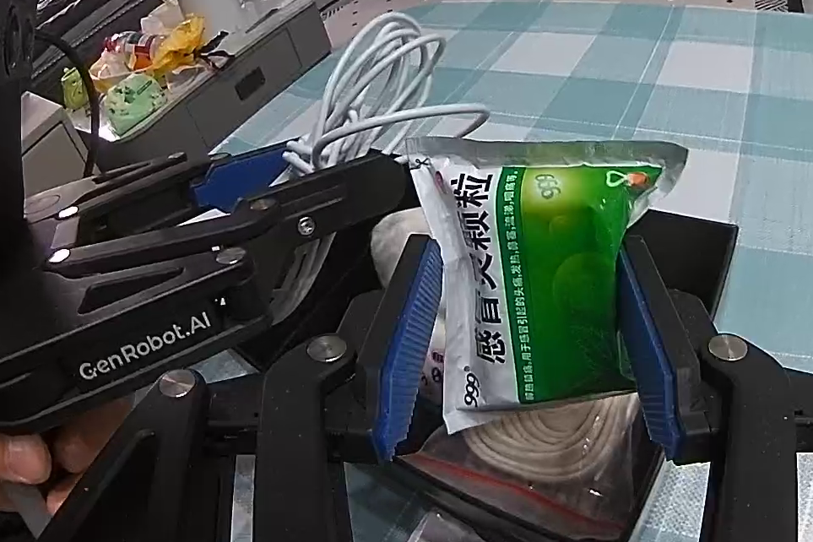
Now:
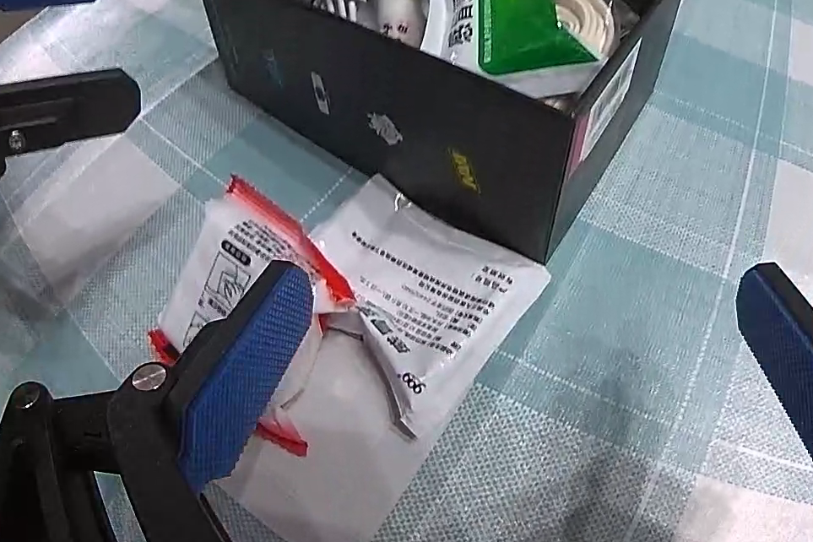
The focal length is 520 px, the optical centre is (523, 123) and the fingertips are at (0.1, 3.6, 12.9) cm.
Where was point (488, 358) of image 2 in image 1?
out of view
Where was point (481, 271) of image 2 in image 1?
out of view
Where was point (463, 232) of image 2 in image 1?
out of view
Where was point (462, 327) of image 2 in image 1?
out of view
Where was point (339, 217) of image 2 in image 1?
out of view
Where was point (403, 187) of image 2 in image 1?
[465, 524]
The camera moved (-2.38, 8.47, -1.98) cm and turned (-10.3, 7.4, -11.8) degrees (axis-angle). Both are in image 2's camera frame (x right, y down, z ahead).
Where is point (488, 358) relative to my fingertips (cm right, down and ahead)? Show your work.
In image 1: out of view, so can't triangulate
Estimated depth ≈ 14.5 cm
Right of the camera ≈ -1.1 cm
Down from the camera ≈ 7.1 cm
Offset = (right, down, depth) - fingertips = (-1.1, 7.1, 14.5) - (0.1, 3.6, 12.9) = (-1.2, 3.5, 1.6) cm
If I closed now, would that point be between the fingertips? no
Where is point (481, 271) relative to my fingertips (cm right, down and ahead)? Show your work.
In image 1: out of view, so can't triangulate
Estimated depth ≈ 16.2 cm
Right of the camera = (x - centre x) × depth / focal length = (481 - 523) × 16.2 / 520 = -1.3 cm
Down from the camera = (y - centre y) × depth / focal length = (271 - 123) × 16.2 / 520 = 4.6 cm
Offset = (right, down, depth) - fingertips = (-1.3, 4.6, 16.2) - (0.1, 3.6, 12.9) = (-1.4, 1.0, 3.3) cm
If I closed now, would that point be between the fingertips? no
